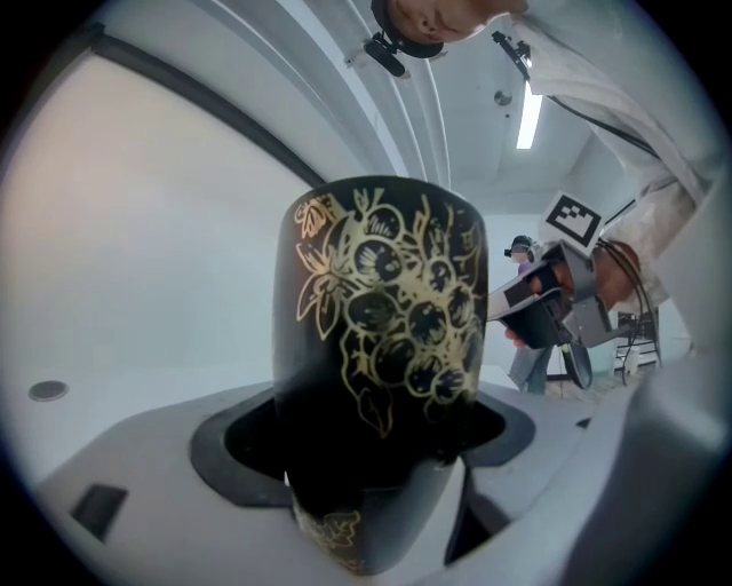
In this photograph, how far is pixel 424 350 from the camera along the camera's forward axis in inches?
2.95

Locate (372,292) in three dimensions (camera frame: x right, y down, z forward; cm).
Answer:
(0.1, 0.0, 7.5)

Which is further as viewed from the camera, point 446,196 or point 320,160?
point 320,160

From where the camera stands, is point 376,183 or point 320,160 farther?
point 320,160

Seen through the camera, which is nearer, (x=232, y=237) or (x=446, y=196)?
(x=446, y=196)

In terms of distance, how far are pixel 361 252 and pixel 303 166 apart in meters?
1.187

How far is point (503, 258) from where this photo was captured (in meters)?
2.203

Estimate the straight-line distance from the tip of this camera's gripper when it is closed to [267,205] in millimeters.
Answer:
965

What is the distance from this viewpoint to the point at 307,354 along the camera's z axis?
0.254ft

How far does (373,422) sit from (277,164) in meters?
1.180

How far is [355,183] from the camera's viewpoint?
7.5 cm

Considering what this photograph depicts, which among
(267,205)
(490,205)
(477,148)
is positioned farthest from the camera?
(490,205)

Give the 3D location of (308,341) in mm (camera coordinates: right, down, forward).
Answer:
(-29, 23, 77)

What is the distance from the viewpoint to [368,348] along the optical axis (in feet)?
0.245

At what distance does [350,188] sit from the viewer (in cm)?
7.5

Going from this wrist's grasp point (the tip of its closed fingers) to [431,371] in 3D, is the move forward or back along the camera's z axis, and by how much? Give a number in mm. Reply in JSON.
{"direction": "back", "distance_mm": 35}

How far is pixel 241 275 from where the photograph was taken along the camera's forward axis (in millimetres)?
649

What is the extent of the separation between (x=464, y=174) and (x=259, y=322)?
135.97 inches

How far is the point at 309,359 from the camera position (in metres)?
0.077

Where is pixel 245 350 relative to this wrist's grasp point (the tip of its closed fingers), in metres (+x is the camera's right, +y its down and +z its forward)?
(-0.549, 0.200, 0.532)

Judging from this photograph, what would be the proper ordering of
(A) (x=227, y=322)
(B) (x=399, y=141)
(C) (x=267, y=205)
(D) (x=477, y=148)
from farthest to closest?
(D) (x=477, y=148)
(B) (x=399, y=141)
(C) (x=267, y=205)
(A) (x=227, y=322)

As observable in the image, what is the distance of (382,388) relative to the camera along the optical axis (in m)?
0.074

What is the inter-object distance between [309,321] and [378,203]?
2.50 inches

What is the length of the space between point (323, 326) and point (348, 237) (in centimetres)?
4.2

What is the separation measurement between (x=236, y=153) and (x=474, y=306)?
3.464 ft

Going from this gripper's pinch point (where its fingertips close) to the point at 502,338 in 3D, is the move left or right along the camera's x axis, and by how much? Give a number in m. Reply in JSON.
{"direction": "right", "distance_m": 1.917}

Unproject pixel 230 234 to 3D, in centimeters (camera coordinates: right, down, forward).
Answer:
(-58.6, -25.0, 59.5)
